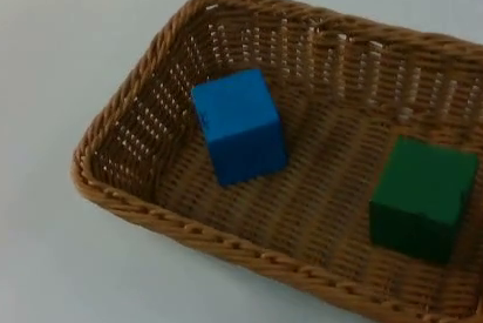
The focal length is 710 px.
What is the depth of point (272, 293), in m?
0.460
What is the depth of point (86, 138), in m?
0.465
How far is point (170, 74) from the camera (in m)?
0.507
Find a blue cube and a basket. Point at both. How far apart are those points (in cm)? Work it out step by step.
Blue cube: pixel (239, 127), depth ≈ 45.3 cm
Basket: pixel (211, 237), depth ≈ 41.4 cm
Difference in the image plane ≈ 7.2 cm
Depth difference = 45.3 − 41.4 = 3.9 cm
Straight-line distance = √(difference in the image plane² + depth difference²) = √(7.2² + 3.9²) = 8.2 cm
